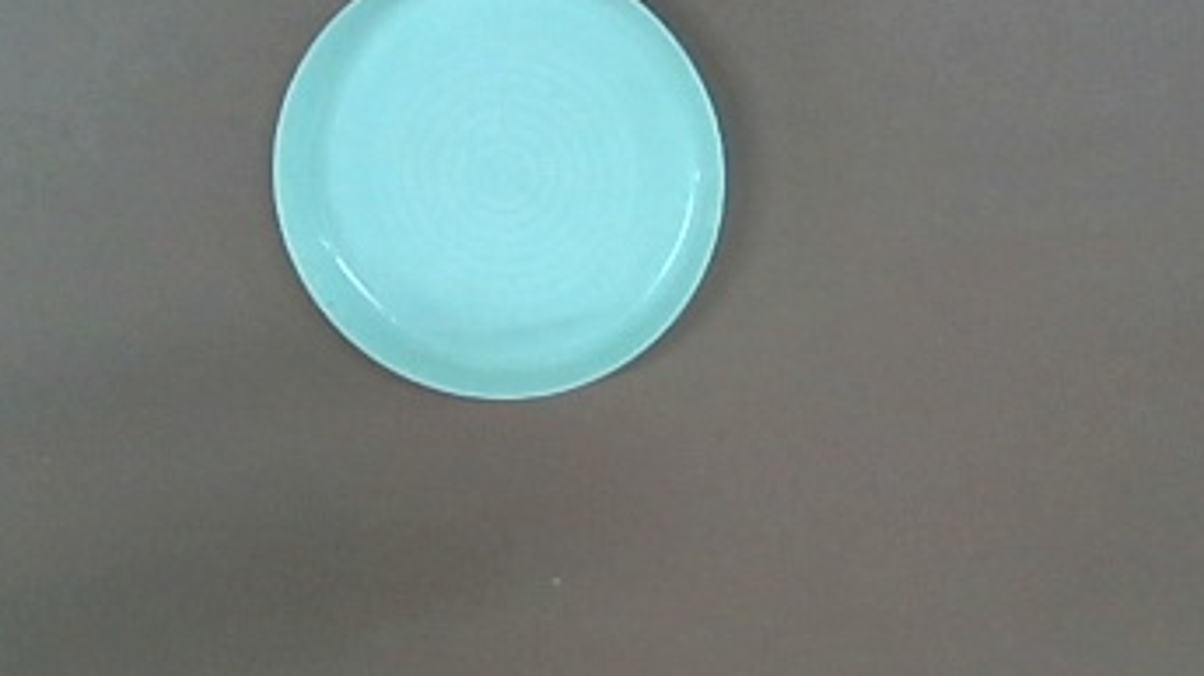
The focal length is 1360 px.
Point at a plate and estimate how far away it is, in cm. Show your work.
Pixel: (502, 141)
Edges: (274, 175), (722, 175)
Size in the image = 722 - 274 = 448 px
Actual size: about 18.6 cm
Depth = focal length * actual size / size in the image = 1360 * 18.6 / 448 = 56.5 cm
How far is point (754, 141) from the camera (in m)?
0.569
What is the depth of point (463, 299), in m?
0.576
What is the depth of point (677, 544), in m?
0.594
